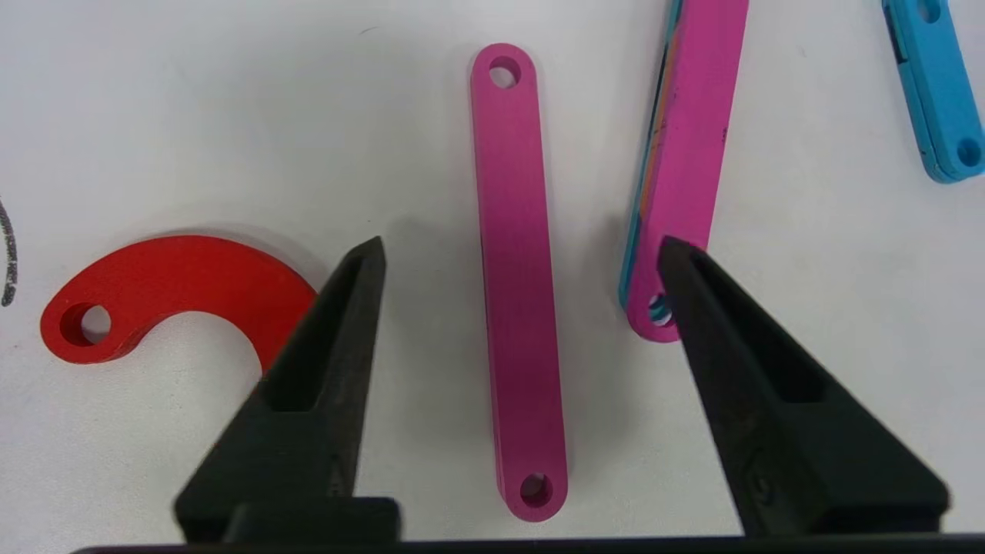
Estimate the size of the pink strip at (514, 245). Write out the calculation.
Physical size: about 12.8 cm
Endpoints: (500, 43), (535, 521)
Apparent size = sqrt((535 - 500)^2 + (521 - 43)^2) = 479 px
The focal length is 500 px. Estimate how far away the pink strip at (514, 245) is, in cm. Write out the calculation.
Distance = focal length * physical size / apparent size = 500 * 12.8 / 479 = 13.4 cm
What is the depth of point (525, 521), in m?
0.134
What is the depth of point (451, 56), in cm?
14.0
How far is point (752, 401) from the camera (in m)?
0.080
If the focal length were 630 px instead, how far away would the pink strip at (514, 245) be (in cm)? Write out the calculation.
Distance = focal length * physical size / apparent size = 630 * 12.8 / 479 = 16.8 cm
